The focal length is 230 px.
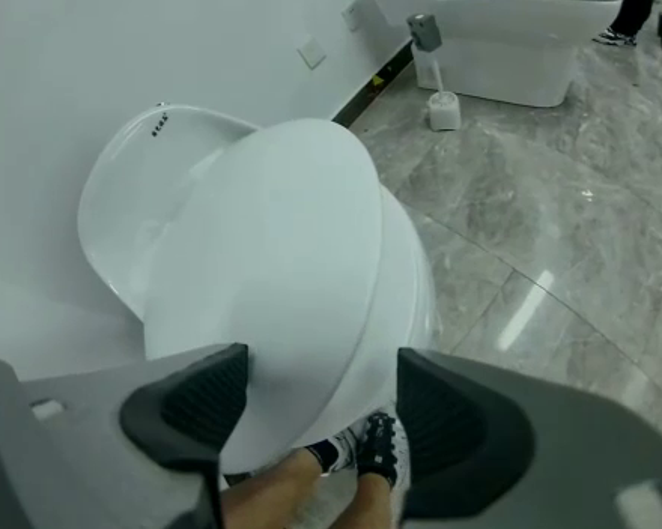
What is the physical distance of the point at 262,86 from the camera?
58.9 cm

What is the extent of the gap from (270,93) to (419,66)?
0.62 meters

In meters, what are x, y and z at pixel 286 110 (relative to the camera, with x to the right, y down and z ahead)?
(-0.156, -0.551, 0.693)

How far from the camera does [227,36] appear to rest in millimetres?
428

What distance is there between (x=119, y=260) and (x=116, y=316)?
2.117 ft

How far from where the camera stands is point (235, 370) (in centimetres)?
8.2

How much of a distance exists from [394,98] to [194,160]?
2.920ft

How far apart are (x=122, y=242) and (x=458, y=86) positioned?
1.14m

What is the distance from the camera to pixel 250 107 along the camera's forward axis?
614 mm

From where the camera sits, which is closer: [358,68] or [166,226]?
[166,226]

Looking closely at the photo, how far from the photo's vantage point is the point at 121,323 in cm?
71.6

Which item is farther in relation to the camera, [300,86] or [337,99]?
[337,99]

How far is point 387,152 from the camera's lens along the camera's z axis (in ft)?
2.50

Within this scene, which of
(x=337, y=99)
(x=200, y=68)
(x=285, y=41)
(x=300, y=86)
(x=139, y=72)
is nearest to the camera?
(x=139, y=72)

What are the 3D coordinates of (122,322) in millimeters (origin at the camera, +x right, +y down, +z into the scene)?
(-854, 266, 729)

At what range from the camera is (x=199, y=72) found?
0.45 meters

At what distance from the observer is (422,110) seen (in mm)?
742

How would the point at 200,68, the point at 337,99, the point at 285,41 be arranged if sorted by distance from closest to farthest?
the point at 200,68, the point at 285,41, the point at 337,99

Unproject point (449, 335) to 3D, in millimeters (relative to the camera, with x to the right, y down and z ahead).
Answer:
(278, 173, 505)

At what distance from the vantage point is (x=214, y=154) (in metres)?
0.38

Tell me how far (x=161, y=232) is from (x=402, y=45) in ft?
4.11

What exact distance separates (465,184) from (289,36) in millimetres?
742

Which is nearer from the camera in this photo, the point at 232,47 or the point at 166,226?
the point at 166,226
